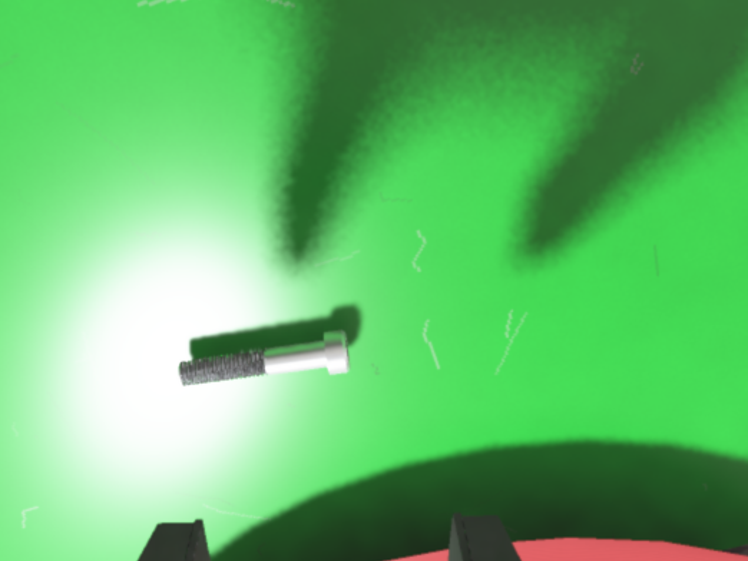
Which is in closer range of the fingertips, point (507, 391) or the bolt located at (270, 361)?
The bolt located at (270, 361)
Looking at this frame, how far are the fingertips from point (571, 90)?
Approximately 0.090 m
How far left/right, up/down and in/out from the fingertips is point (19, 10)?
Left: 0.051 m, then up: 0.076 m, then forward: 0.046 m
